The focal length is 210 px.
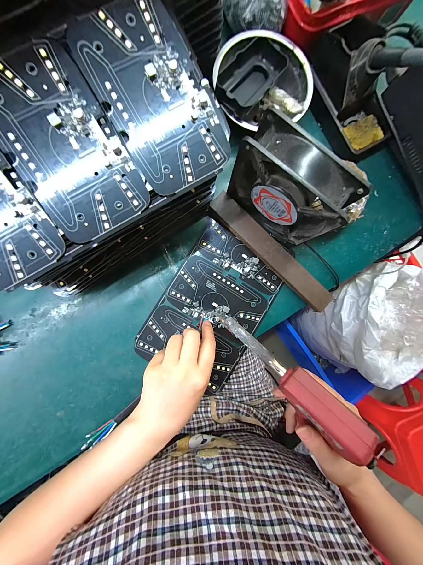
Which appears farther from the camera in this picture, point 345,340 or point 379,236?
point 345,340

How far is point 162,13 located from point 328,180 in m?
0.18

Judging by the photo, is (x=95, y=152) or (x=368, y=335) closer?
(x=95, y=152)

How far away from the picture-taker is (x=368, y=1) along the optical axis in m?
0.26

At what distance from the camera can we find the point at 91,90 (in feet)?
0.51

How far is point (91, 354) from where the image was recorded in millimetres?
271

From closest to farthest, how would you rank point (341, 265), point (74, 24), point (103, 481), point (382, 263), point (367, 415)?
point (74, 24), point (103, 481), point (341, 265), point (382, 263), point (367, 415)

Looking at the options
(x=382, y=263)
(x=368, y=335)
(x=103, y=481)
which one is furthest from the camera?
(x=382, y=263)

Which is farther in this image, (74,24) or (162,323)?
(162,323)

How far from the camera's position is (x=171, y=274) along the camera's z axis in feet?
0.93

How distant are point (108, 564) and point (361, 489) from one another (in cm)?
25.2

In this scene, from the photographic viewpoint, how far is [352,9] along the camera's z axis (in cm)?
26.1

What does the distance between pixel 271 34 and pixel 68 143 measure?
0.30 meters

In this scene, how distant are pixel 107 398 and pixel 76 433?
0.194 ft

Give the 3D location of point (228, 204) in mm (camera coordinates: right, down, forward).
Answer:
(24, -105, 278)

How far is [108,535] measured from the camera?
0.16 metres

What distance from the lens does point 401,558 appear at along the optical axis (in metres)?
0.23

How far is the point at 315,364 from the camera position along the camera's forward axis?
0.79 metres

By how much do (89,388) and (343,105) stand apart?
0.50m

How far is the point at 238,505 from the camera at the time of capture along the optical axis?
175mm

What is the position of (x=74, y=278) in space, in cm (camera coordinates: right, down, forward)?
(-15.6, -0.5, 23.5)

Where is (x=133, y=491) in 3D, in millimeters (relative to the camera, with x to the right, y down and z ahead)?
(-71, 191, 188)

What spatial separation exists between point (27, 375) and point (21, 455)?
0.10 m
